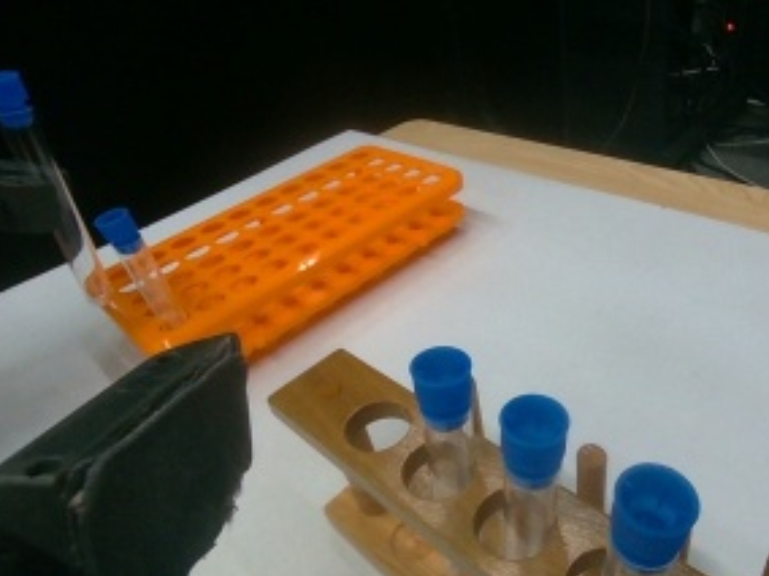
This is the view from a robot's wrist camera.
1. Before the grasp: does the blue cap at (534, 417) fit within a 1.3 inches grip aperture?
Yes.
2. Need the blue cap at (534, 417)'s length. Answer in a sentence.
The longest side of the blue cap at (534, 417) is approximately 0.8 inches.
